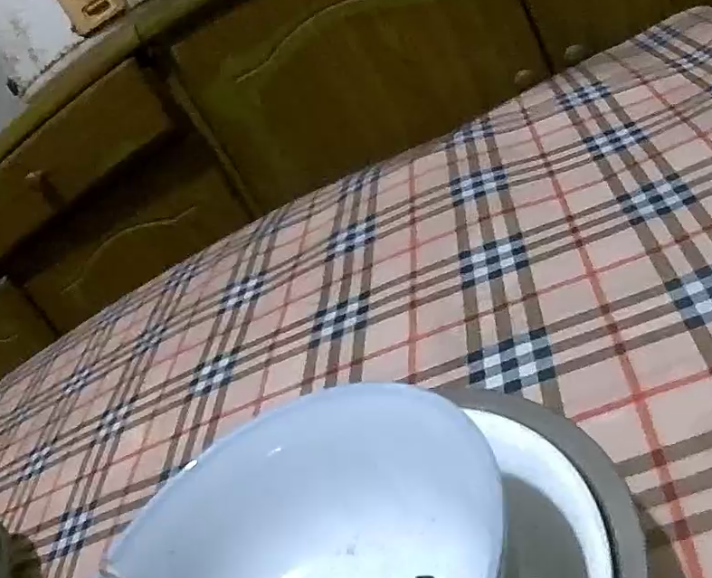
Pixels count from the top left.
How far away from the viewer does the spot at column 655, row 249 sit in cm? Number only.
32.0
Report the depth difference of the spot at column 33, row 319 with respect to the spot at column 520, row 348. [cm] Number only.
63.3
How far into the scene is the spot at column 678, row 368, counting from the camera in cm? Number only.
24.5
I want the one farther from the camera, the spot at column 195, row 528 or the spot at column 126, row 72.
spot at column 126, row 72
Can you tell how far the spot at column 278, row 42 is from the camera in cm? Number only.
71.2
